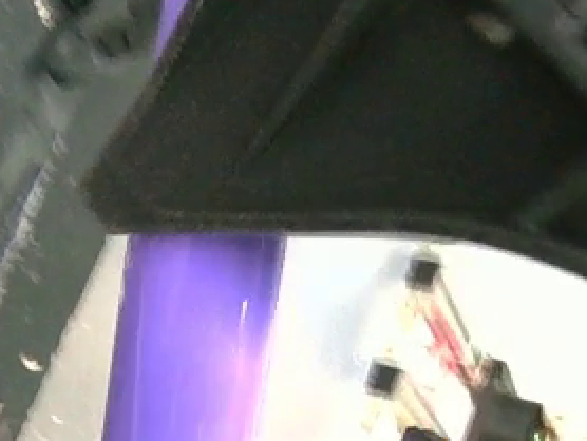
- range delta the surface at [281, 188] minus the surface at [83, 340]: -25.4 cm.
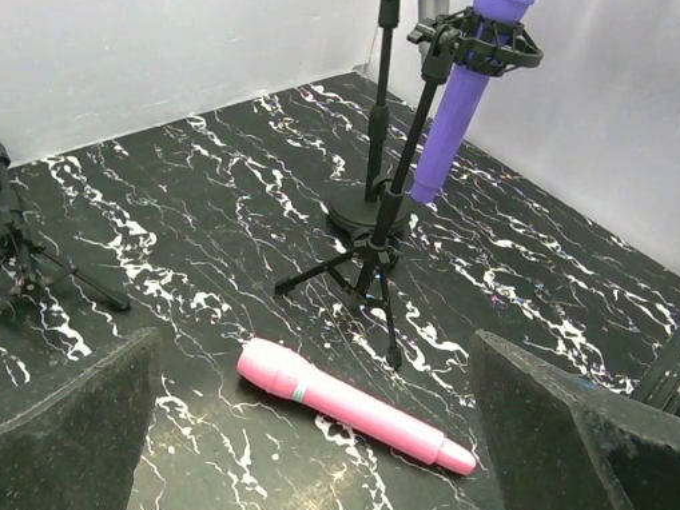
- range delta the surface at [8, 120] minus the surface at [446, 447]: 15.7 cm.
